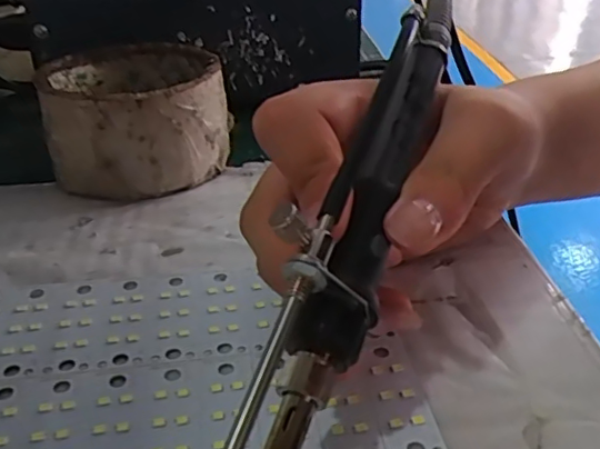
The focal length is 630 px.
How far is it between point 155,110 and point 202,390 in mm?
130

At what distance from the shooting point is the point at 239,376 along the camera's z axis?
7.47 inches

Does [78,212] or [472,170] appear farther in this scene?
[78,212]

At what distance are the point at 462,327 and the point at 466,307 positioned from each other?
0.011m

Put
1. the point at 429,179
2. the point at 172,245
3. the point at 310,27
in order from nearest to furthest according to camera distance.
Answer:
the point at 429,179
the point at 172,245
the point at 310,27

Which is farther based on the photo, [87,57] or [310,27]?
[310,27]

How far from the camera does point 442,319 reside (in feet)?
0.696

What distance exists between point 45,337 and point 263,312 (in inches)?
2.80

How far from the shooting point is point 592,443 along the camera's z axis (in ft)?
0.549

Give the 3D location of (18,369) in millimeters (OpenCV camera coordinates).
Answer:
(-86, 44, 193)

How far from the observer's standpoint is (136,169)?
27.4 centimetres

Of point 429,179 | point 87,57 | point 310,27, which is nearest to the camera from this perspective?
point 429,179

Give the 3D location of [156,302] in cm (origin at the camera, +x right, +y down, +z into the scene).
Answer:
(-5.0, 2.7, 21.9)

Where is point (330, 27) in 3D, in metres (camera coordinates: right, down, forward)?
(0.017, -0.109, 0.351)

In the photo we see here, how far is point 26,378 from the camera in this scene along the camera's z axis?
190mm

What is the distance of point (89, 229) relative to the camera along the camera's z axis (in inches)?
10.26

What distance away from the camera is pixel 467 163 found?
0.178m

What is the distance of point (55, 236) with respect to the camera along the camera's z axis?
0.258 meters

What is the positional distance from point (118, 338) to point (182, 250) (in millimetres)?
50

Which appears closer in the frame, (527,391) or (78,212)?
(527,391)

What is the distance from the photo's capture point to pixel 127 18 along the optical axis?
332mm

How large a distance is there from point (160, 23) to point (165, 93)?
0.297 ft

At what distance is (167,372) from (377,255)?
0.249ft
